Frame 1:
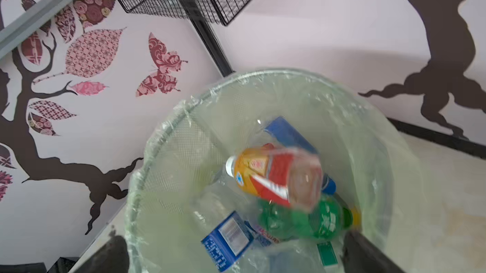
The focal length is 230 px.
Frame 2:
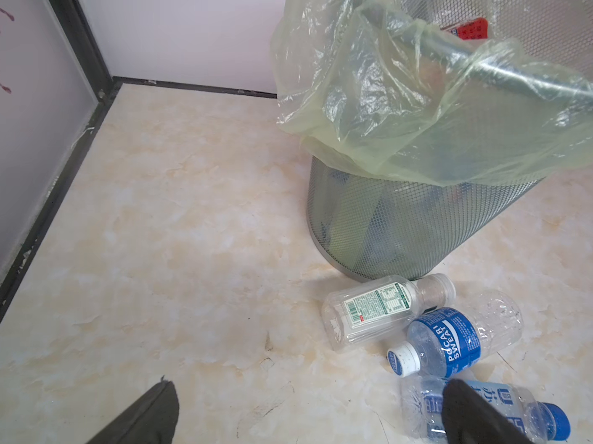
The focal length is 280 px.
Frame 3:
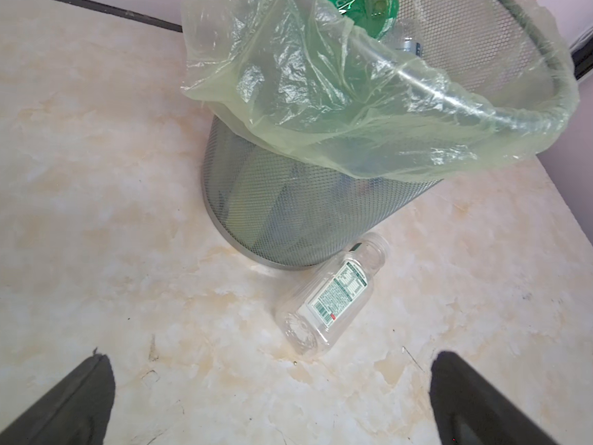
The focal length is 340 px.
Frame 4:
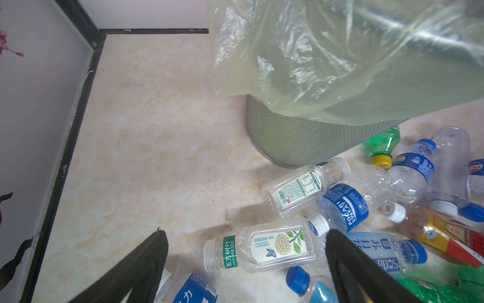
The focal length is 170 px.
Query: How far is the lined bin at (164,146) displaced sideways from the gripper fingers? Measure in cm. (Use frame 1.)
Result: left: 9.0 centimetres
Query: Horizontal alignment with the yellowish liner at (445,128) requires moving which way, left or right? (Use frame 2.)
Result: right
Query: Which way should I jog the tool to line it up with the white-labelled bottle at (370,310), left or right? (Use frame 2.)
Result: right
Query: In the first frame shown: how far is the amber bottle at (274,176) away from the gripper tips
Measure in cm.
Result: approx. 16.6 centimetres
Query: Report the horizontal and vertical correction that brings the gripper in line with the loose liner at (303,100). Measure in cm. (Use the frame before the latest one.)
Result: right: 2.0 centimetres, up: 4.3 centimetres
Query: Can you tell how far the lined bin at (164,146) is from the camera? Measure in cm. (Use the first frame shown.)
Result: approx. 31.0 centimetres
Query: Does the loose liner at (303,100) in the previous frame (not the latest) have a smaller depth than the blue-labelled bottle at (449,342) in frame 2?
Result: yes
